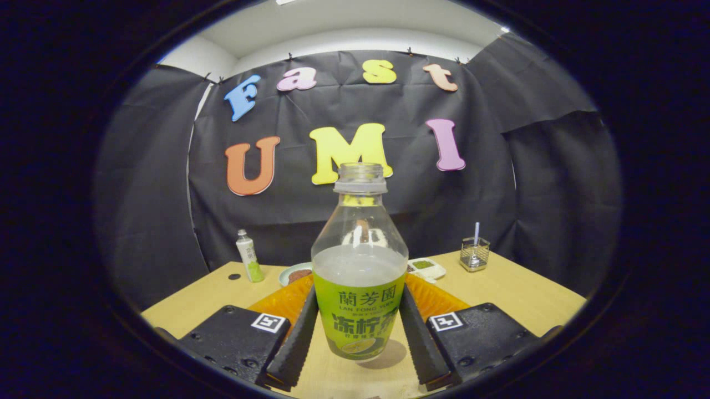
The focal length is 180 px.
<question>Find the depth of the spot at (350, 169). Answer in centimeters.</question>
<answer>Approximately 10.7 cm.</answer>
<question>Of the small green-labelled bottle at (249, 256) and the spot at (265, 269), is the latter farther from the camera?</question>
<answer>Yes.</answer>
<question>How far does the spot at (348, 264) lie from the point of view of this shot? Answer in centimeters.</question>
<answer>Approximately 9.3 cm.</answer>
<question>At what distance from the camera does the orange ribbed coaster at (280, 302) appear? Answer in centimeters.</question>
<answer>Approximately 9.0 cm.</answer>
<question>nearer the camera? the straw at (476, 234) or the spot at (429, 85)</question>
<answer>The straw at (476, 234).</answer>
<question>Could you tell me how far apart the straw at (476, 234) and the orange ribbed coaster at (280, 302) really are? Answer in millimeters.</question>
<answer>Approximately 597 mm.</answer>
